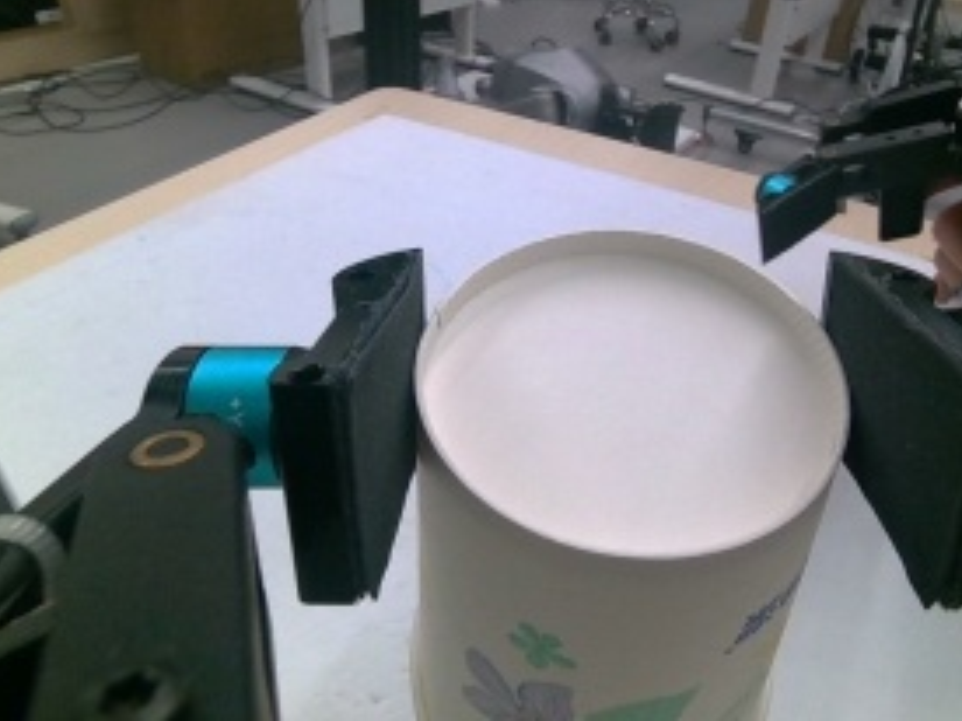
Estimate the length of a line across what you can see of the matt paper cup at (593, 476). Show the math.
Real span ≈ 4.5 cm
Opposite edges: (420, 474), (825, 479)
Span in the image = √((825 - 420)² + (479 - 474)²) = 405 px
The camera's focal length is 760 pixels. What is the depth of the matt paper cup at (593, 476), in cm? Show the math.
Depth = focal length × real span / span in the image = 760 × 4.5 / 405 = 8.4 cm
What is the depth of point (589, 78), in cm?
211.0
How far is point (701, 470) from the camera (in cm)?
8.2
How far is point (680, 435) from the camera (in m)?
0.09
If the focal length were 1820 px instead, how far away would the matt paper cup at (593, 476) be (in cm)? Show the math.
Depth = focal length × real span / span in the image = 1820 × 4.5 / 405 = 20.2 cm
